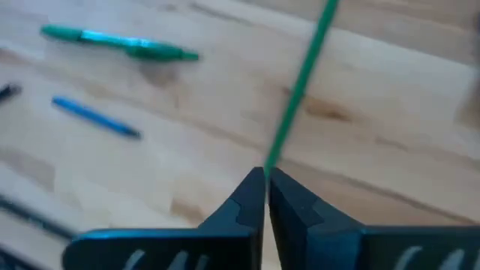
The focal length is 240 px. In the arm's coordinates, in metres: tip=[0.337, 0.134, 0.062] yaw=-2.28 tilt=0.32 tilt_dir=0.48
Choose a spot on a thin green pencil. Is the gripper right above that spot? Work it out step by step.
Thin green pencil: pixel (301, 82)
Going straight down, the gripper lands at: (288, 138)
Gap right in the image ≈ 0.007 m
Gap up in the image ≈ 0.039 m
Image right, in the arm's axes = (cos(yaw), sin(yaw)) = (cos(-2.28), sin(-2.28)) = (-0.651, -0.759)
Image up, in the arm's axes = (-sin(yaw), cos(yaw)) = (0.759, -0.651)
Move = gap right × image right + gap up × image up = 0.007 × (-0.651, -0.759) + 0.039 × (0.759, -0.651) = (0.025, -0.031) m
New position = tip + move = (0.337, 0.134) + (0.025, -0.031) = (0.362, 0.103) m
Distance to move = √(0.025² + (-0.031)²) = 0.040 m
Lined up (within 0.02 m)? 0.040 ≥ 0.02, so no
